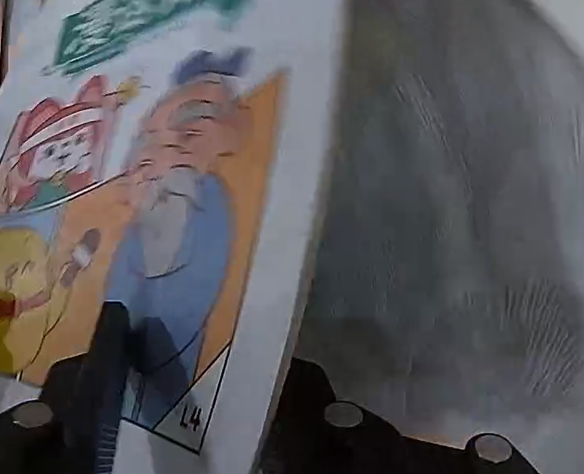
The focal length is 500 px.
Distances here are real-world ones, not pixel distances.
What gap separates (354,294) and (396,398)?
3.3cm

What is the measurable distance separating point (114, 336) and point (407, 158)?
0.308ft

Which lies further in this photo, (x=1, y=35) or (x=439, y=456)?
(x=1, y=35)

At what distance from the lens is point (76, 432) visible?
7.7cm

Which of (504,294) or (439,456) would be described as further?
(504,294)

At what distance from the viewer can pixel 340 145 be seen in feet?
0.509

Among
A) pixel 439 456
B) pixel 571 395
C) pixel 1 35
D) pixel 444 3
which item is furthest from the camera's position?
pixel 1 35

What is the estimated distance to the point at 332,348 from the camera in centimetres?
14.8

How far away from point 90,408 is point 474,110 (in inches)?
4.78

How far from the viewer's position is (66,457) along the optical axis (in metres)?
0.072

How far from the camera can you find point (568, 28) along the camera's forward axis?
117 millimetres

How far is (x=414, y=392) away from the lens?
133 millimetres

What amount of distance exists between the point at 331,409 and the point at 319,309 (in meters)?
0.063

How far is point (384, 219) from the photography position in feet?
0.476

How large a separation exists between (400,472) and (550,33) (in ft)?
0.386

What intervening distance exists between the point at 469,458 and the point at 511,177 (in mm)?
76

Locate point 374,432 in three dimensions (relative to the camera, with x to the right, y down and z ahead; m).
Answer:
(0.016, 0.034, 0.083)

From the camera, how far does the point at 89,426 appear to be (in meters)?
0.079

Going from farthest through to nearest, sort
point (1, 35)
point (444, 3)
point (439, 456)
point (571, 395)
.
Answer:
point (1, 35) → point (444, 3) → point (571, 395) → point (439, 456)

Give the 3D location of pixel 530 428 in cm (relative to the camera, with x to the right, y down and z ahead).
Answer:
(6.5, 5.0, 11.4)

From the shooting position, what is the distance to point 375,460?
0.248ft

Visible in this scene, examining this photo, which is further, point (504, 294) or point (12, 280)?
point (12, 280)

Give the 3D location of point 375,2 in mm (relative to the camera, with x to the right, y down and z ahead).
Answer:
(31, -76, 153)
